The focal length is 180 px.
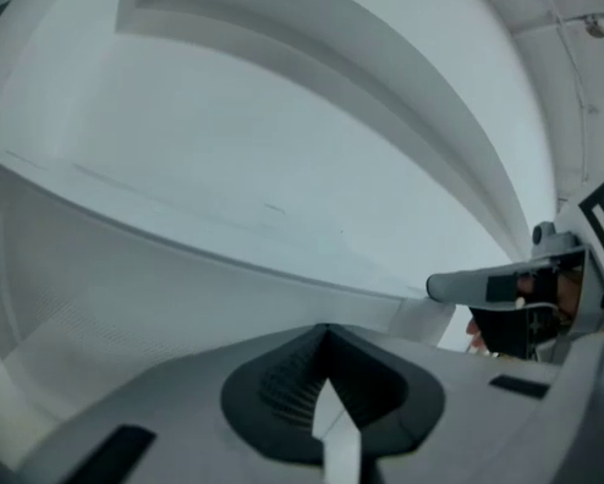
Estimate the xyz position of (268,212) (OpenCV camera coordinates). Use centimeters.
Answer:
(-7.3, -6.4, 39.3)

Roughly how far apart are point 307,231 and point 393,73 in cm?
47.0

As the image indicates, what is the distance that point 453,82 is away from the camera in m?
0.265

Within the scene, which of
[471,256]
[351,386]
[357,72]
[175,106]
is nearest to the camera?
[351,386]

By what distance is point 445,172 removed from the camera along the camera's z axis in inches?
20.52

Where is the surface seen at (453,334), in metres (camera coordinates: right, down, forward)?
(0.847, 0.551, 0.788)

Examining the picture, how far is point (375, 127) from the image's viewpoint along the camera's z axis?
1.362 feet

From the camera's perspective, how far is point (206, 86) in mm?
297

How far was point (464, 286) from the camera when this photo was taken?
0.103m

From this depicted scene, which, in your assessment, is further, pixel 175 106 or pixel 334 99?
pixel 334 99

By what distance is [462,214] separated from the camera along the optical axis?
0.596 m

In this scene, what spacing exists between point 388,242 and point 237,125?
1.594 feet

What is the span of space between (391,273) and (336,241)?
0.230 metres

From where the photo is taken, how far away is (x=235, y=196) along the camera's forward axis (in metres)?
0.368

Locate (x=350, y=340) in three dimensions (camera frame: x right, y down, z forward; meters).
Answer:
(0.022, 0.047, 0.080)

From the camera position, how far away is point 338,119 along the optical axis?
386mm

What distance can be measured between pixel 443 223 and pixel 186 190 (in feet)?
2.585

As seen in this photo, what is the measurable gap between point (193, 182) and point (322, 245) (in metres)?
0.311

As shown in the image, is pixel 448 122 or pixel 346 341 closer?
pixel 346 341

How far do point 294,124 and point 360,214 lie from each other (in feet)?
0.889

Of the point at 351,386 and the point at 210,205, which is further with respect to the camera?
the point at 210,205

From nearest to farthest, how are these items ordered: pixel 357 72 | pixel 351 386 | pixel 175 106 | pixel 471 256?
pixel 351 386 → pixel 175 106 → pixel 357 72 → pixel 471 256

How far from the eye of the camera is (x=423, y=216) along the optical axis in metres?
0.525
